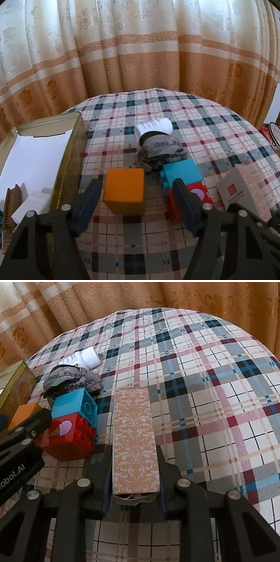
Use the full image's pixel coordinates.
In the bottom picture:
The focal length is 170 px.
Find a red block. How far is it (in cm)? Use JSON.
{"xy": [69, 437], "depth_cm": 13.2}
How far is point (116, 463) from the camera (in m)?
0.088
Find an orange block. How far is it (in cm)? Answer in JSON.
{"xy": [24, 414], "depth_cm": 16.5}
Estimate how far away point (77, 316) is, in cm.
42.3
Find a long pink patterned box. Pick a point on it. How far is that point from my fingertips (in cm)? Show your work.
Where the fingertips would meet: at (132, 453), depth ≈ 12.9 cm
Long pink patterned box: at (134, 440), depth ≈ 9.7 cm
Forward = object depth − fingertip depth = 9.7 − 12.9 = -3.2 cm
Right of the fingertips ≈ 0.0 cm
Down from the fingertips ≈ -1.7 cm
Straight-line distance = √(forward² + right² + down²) = √((-3.2)² + 0.0² + (-1.7)²) = 3.6 cm
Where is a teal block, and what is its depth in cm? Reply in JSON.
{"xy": [75, 404], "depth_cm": 15.6}
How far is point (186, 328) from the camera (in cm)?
22.5
